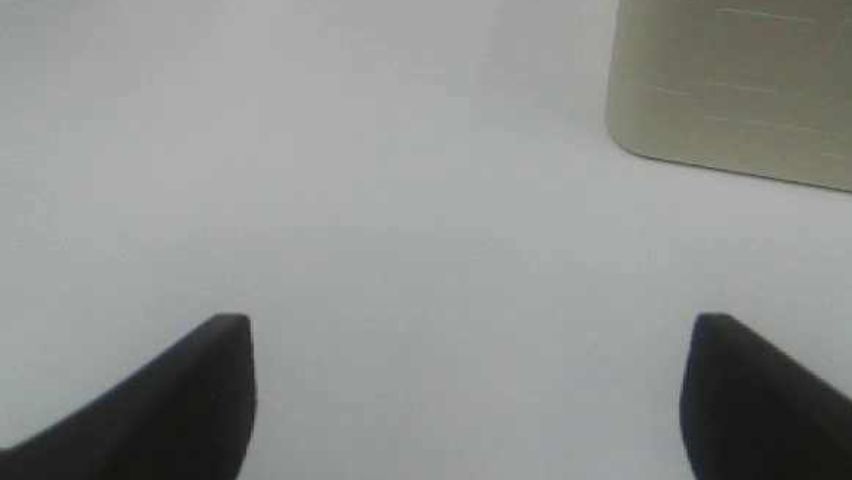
Prompt: Distance the end effector must still advance to draw level with the beige bin at (777, 47), in inches? Reply in plain English.
Response: Estimated 10.4 inches.

Prompt: In the left-right direction, how far is the beige bin at (777, 47) from the fingers, in inches? Reply in plain English.
Response: That's 6.3 inches right.

